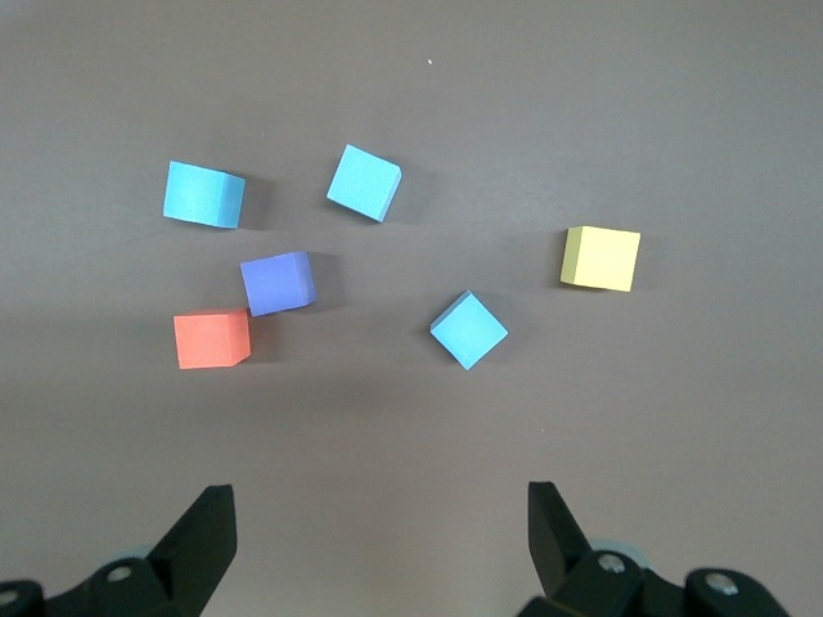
what sideways move puts the gripper in line with the blue cube at (278, 282), in cm? Roughly is fine. Reply in plain English.
Taken left-right from the claw, the blue cube at (278, 282) is located 13 cm left.
How far back from the lens is the blue block at (364, 183), in cm? Roughly is fine. Reply in plain English.
The z-distance from the camera to the blue block at (364, 183) is 52 cm.
quick check: the blue block at (364, 183) left or right of the tool tip
Reply in plain English.
Relative to the end effector, the blue block at (364, 183) falls on the left.
How far away along the pointing direction is the blue cube at (278, 282) from the gripper fingertips, in cm? Roughly is fine. Reply in plain English.
The blue cube at (278, 282) lies ahead of the gripper tips, along the gripper axis, by 38 cm.
